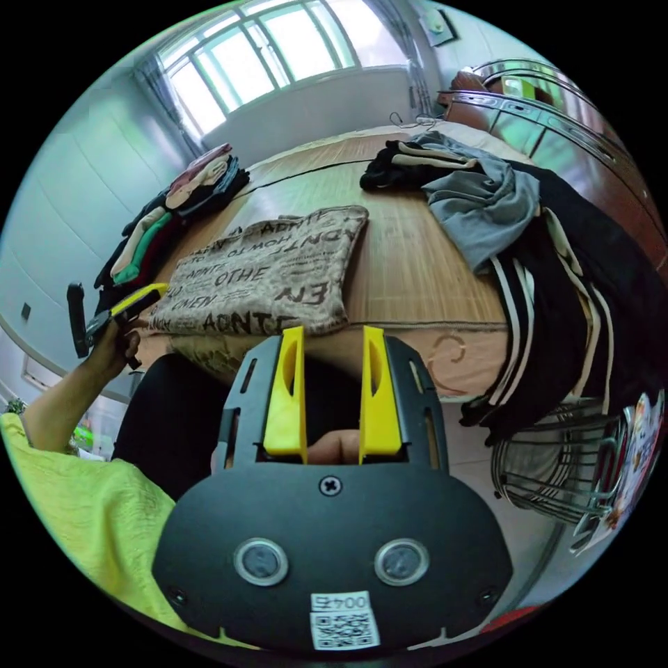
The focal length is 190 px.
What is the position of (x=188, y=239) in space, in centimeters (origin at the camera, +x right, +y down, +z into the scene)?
(-84.8, -58.2, 83.3)

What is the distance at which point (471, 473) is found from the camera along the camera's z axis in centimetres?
68.6

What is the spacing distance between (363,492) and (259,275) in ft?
1.35

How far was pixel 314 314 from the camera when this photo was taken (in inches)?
10.83

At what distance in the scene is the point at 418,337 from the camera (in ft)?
0.93

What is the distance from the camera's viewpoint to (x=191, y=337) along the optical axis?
0.40 m

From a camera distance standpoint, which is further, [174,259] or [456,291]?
[174,259]

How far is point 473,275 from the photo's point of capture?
0.942 feet

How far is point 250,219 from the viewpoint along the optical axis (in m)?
0.64

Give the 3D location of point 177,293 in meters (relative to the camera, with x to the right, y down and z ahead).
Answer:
(-0.527, -0.156, 0.503)

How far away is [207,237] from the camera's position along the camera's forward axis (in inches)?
27.95

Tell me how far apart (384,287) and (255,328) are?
22.9 cm

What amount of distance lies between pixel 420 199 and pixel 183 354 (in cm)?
80.1

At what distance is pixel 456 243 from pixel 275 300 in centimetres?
35.8

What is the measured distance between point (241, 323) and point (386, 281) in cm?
26.3

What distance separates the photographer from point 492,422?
0.36 m

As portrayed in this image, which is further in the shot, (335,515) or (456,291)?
(456,291)

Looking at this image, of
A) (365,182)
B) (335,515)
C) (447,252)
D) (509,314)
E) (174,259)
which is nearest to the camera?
(335,515)

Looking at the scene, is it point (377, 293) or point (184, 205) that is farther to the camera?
point (184, 205)

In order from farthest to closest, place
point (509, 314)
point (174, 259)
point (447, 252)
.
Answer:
point (174, 259) → point (447, 252) → point (509, 314)

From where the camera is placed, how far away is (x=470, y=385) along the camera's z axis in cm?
31.1

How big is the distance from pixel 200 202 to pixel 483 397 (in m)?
1.52

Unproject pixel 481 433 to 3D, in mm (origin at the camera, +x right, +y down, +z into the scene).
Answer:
(739, 473, 758)
